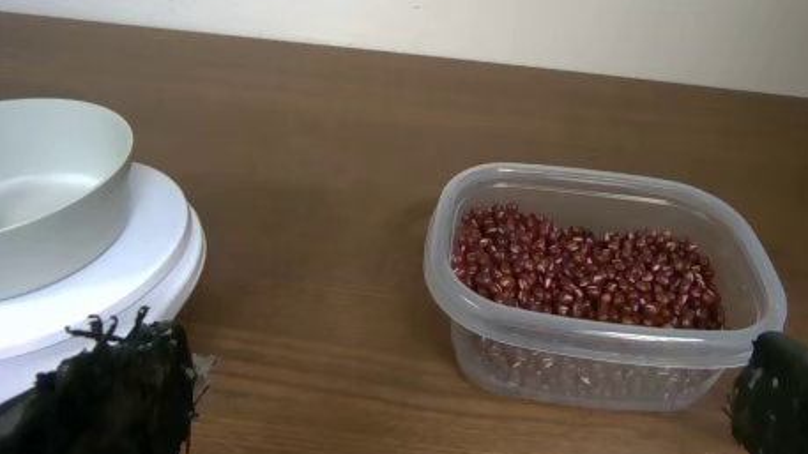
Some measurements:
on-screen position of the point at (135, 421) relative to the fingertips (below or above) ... below
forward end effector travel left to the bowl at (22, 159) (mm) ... 209
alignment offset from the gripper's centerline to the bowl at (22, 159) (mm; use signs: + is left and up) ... (+251, -65)
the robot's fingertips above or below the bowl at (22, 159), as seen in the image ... below
